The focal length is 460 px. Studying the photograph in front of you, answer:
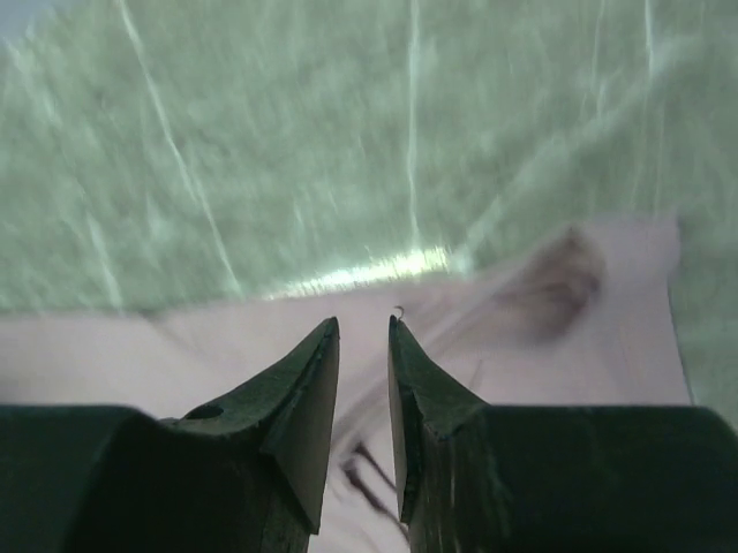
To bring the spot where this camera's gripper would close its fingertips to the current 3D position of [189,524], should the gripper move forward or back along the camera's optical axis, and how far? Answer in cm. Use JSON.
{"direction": "back", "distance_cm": 10.0}

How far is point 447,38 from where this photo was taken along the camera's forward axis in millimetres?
245

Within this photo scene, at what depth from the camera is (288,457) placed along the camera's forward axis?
82 mm

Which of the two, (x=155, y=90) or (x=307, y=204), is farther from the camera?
(x=155, y=90)

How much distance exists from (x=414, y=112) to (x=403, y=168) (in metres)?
0.032

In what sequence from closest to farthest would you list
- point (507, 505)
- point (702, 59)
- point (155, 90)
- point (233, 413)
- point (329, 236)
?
1. point (507, 505)
2. point (233, 413)
3. point (702, 59)
4. point (329, 236)
5. point (155, 90)

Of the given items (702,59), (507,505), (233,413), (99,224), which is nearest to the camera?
(507,505)

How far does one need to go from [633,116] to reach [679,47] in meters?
0.035

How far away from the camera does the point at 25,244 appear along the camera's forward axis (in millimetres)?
377

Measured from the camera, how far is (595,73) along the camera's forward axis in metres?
0.221

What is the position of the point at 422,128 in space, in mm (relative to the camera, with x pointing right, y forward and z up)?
(25, 253, 81)

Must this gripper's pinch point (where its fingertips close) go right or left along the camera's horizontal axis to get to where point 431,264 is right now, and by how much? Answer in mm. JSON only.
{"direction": "right", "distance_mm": 35}

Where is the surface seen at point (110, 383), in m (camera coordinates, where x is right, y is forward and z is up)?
(-0.209, 0.350, -0.085)

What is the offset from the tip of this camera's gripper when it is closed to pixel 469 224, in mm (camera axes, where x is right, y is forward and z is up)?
(55, 97, 46)

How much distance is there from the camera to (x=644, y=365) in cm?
22.0

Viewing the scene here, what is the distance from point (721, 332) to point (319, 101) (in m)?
0.244

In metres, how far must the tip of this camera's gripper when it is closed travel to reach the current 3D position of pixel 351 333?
0.127

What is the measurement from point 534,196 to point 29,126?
0.398 m

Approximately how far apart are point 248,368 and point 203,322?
0.154 feet

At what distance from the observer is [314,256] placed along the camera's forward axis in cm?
28.1

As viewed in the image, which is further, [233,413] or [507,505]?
[233,413]

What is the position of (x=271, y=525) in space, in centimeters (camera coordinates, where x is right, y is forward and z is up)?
(-1.7, 7.2, -4.1)

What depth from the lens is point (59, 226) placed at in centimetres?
36.1

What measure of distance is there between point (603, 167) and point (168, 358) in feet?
1.002

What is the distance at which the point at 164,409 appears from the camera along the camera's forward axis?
0.331 m

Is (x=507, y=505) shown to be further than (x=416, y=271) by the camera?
No

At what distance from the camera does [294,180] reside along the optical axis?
0.283m
